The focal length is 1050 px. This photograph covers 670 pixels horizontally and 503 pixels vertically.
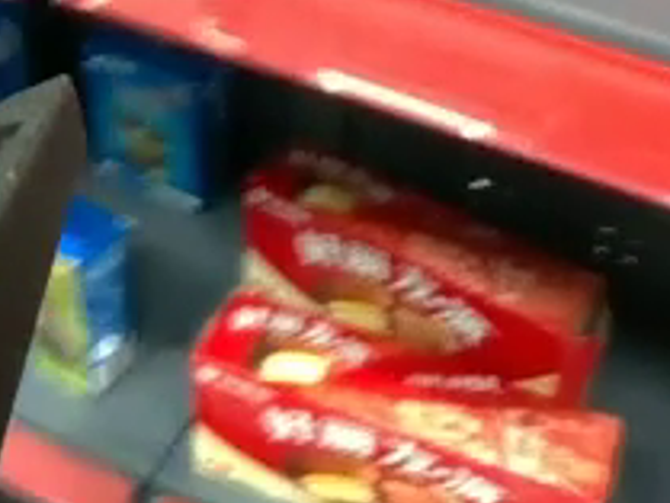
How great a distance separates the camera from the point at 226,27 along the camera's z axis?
344 millimetres

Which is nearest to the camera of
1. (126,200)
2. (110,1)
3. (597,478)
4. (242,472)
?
(110,1)

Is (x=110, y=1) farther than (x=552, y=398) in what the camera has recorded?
No

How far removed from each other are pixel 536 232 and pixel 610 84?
18.54 inches

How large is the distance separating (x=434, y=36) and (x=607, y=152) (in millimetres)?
64

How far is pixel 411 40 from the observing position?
1.061 ft

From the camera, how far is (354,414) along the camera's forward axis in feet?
1.87

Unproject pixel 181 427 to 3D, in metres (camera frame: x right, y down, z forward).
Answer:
(-0.094, 0.109, 0.677)

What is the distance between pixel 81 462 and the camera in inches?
26.36

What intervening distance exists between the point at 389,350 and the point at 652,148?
0.987 feet

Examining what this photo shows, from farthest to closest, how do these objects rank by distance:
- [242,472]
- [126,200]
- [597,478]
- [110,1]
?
[126,200]
[242,472]
[597,478]
[110,1]

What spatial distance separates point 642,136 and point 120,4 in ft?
0.59

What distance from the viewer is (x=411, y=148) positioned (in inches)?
30.03

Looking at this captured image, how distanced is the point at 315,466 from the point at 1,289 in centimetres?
52.5

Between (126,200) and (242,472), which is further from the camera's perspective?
(126,200)

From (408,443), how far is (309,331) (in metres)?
0.08

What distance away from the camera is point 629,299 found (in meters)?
0.78

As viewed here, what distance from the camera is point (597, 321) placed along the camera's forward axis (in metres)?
0.60

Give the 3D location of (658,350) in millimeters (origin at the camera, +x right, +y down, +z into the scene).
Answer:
(234, 72, 743)

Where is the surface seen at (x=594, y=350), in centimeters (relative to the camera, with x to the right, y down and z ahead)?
(15.3, 5.8, 60.6)

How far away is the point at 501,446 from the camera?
0.55 m

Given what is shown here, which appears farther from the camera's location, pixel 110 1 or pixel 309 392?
pixel 309 392

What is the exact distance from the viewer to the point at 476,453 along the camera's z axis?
0.55m
